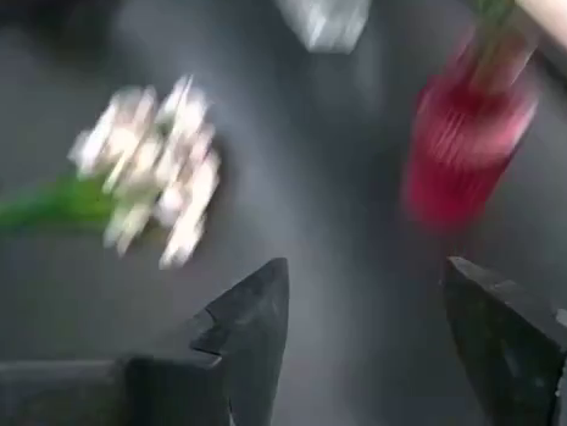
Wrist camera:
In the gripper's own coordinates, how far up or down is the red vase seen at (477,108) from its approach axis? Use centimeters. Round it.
Move 3 cm up.
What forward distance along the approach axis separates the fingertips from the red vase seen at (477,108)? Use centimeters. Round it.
Looks like 10 cm.
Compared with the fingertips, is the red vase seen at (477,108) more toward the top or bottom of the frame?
The red vase seen at (477,108) is closer to the top edge than the fingertips.
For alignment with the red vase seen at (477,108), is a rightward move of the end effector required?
Yes
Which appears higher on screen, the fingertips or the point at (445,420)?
The fingertips are higher in the photo.
